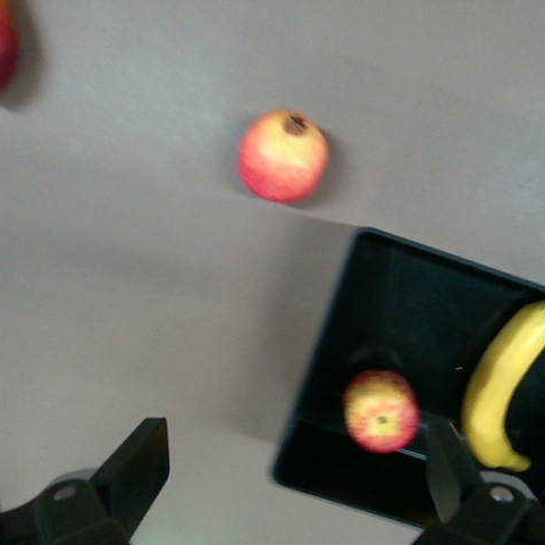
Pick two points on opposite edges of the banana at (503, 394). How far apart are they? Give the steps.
Physical span ≈ 17.0 cm
Opposite edges: (489, 467), (521, 308)
Span in pixels = √((521 − 489)² + (467 − 308)²) = 162 px
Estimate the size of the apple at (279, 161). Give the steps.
Physical span ≈ 7.4 cm
Opposite edges: (262, 196), (302, 115)
Span in pixels = √((302 − 262)² + (196 − 115)²) = 90 px
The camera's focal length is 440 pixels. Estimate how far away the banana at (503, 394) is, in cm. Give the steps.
Distance = focal length × physical span ÷ span in pixels = 440 × 17.0 ÷ 162 = 46.2 cm
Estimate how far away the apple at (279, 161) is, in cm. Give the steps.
Distance = focal length × physical span ÷ span in pixels = 440 × 7.4 ÷ 90 = 36.2 cm
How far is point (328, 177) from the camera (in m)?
0.43
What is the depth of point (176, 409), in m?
0.49
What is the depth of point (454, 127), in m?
0.41
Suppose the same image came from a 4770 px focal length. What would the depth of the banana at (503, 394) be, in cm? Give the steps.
Distance = focal length × physical span ÷ span in pixels = 4770 × 17.0 ÷ 162 = 500.6 cm
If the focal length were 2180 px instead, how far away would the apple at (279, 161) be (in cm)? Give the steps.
Distance = focal length × physical span ÷ span in pixels = 2180 × 7.4 ÷ 90 = 179.2 cm
